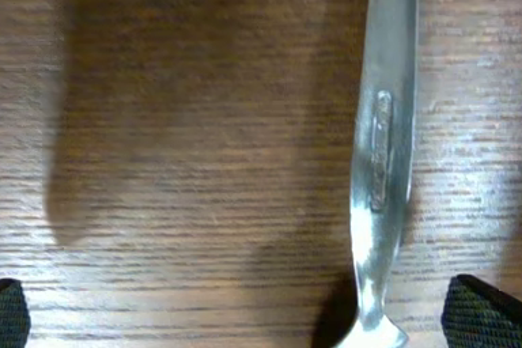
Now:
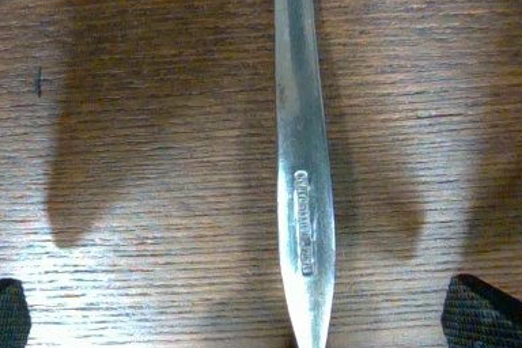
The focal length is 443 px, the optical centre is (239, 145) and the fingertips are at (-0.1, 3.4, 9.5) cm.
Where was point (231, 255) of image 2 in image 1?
[286, 193]
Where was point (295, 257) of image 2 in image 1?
[366, 191]
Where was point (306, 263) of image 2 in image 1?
[376, 198]
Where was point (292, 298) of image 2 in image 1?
[357, 237]
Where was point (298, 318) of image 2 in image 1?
[360, 259]
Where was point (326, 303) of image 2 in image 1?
[391, 245]
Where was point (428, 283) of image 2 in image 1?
[487, 230]
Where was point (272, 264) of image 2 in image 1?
[329, 204]
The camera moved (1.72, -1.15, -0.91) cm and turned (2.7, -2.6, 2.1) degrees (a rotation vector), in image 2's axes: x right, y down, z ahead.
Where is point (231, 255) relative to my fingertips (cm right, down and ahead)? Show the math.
In image 1: (286, 193)
Lens distortion: small
With the camera's turn undone = (286, 193) rotated by (-2.7, 2.6, -2.1) degrees = (309, 212)
Disparity in x = 309 − 231 = 78 px
Pixels from centre = 309 − 239 = 70 px
Depth = (focal length × move right − pixels from centre × move ahead) ÷ disparity = (443 × 1.72 − 70 × (-0.91)) ÷ 78 = (761.96 − (-63.7)) ÷ 78 = 825.66 ÷ 78 = 10.6 cm
Right of the camera = (x − centre x) × depth ÷ focal length = (231 − 239) × 10.6 ÷ 443 = -0.2 cm
Down from the camera = (y − centre y) × depth ÷ focal length = (255 − 145) × 10.6 ÷ 443 = 2.6 cm
Offset = (right, down, depth) − fingertips = (-0.2, 2.6, 10.6) − (-0.1, 3.4, 9.5) = (-0.1, -0.8, 1.1) cm
Would closing now pinch that exact spot? maybe
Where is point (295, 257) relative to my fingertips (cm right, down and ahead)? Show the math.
In image 1: (366, 191)
Lens distortion: small
With the camera's turn undone = (366, 191) rotated by (-2.7, 2.6, -2.1) degrees = (391, 208)
Disparity in x = 391 − 295 = 96 px
Pixels from centre = 391 − 239 = 152 px
Depth = (focal length × move right − pixels from centre × move ahead) ÷ disparity = (443 × 1.72 − 152 × (-0.91)) ÷ 96 = (761.96 − (-138.32)) ÷ 96 = 900.28 ÷ 96 = 9.4 cm
Right of the camera = (x − centre x) × depth ÷ focal length = (295 − 239) × 9.4 ÷ 443 = 1.2 cm
Down from the camera = (y − centre y) × depth ÷ focal length = (257 − 145) × 9.4 ÷ 443 = 2.4 cm
Offset = (right, down, depth) − fingertips = (1.2, 2.4, 9.4) − (-0.1, 3.4, 9.5) = (1.3, -1.0, -0.1) cm
Would closing now pinch that exact spot? yes
